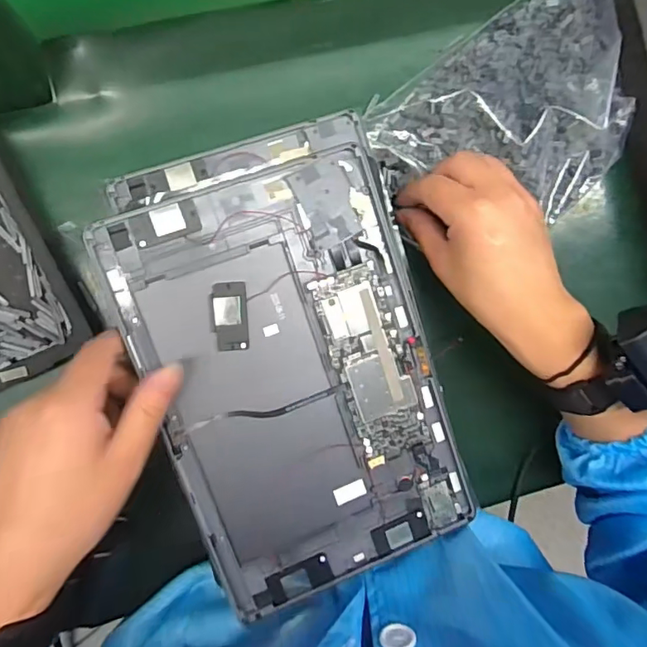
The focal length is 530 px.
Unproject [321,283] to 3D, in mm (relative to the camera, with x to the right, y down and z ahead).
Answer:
(-1, -24, 321)

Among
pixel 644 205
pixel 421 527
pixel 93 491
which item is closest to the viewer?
pixel 93 491

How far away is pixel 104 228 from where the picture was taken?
0.292 metres

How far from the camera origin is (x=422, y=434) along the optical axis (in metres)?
0.344

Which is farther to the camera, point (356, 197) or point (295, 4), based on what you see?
point (295, 4)

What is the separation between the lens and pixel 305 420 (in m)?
0.331

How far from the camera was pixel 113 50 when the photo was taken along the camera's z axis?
1.109ft

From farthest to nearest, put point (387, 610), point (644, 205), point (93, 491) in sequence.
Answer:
point (644, 205) → point (387, 610) → point (93, 491)

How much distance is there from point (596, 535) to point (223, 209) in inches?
13.97

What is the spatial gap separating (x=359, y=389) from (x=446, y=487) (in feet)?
0.296

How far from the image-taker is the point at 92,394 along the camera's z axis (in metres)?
0.267

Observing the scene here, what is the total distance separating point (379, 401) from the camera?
1.095 ft

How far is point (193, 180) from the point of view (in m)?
0.335

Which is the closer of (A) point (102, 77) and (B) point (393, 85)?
(A) point (102, 77)

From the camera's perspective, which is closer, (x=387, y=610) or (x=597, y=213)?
(x=387, y=610)

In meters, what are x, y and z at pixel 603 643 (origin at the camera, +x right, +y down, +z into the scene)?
(0.134, 0.154, 0.256)

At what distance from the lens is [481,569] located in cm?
30.8

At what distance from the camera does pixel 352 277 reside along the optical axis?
324 millimetres

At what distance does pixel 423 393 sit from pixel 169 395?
15.8 cm

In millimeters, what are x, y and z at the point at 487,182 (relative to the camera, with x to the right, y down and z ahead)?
(99, -85, 322)

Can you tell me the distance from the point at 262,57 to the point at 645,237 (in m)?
0.312

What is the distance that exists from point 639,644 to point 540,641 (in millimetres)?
55

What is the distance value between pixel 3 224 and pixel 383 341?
24.8 centimetres
